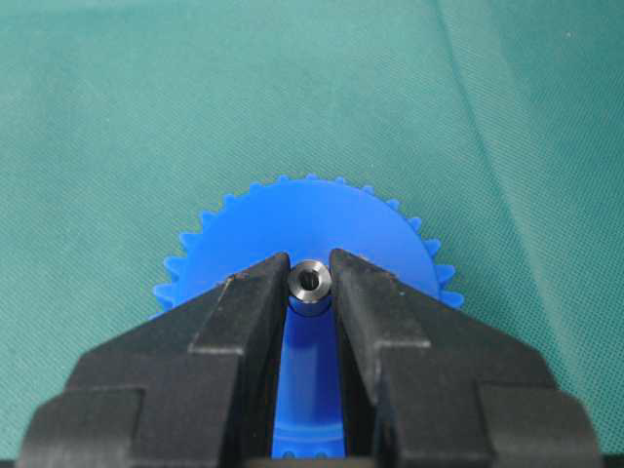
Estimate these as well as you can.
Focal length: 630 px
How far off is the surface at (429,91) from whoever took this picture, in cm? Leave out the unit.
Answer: 24.8
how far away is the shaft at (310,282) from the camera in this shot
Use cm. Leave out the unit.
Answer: 16.4
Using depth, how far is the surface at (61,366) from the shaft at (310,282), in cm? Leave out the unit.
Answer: 9.9
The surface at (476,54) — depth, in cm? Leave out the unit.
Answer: 25.5
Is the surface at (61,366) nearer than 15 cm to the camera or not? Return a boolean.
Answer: false
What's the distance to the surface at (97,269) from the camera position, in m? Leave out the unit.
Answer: 0.223
